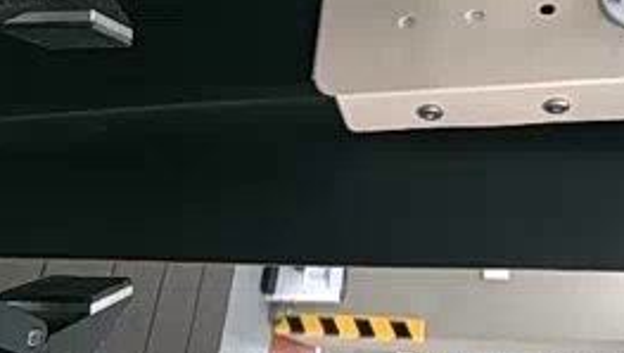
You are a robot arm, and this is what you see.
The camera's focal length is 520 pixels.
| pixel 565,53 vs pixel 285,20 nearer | Pixel 565,53. |
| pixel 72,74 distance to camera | 0.283 m. |
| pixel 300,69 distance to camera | 0.238 m. |
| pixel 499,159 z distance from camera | 0.220 m. |
